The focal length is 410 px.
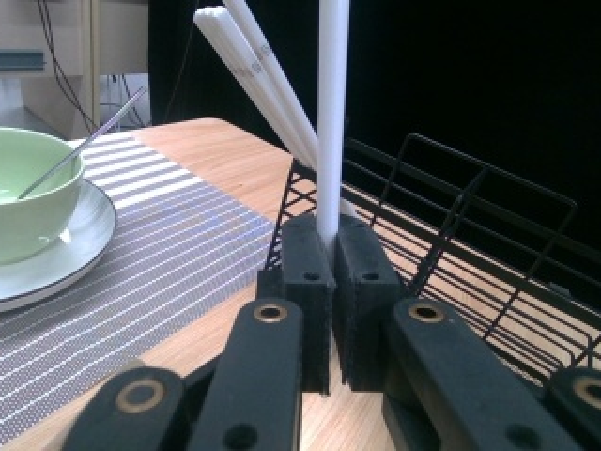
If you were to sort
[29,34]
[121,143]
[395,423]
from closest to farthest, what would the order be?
1. [395,423]
2. [121,143]
3. [29,34]

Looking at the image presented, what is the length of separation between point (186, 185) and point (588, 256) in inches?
14.42

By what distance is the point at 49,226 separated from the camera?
27.1 cm

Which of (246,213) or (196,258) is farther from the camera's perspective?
(246,213)

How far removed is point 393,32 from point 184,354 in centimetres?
72.1

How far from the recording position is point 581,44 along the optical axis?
23.67 inches

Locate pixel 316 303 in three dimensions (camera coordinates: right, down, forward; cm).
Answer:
(0.3, 1.5, 7.7)

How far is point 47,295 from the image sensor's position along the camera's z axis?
25.1 cm

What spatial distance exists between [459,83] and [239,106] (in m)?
0.828

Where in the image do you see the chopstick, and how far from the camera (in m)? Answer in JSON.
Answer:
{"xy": [333, 113], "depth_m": 0.092}

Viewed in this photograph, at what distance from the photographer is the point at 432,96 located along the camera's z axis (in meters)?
0.775

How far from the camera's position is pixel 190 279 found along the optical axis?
32.8 centimetres

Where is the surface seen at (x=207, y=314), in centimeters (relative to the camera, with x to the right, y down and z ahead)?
(-7.0, 6.6, 30.1)

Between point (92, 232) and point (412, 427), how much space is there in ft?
1.043

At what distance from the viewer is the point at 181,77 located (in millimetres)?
1422

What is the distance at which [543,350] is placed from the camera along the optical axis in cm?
35.5

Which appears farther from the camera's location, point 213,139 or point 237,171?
point 213,139

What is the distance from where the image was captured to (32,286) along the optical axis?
0.269 m
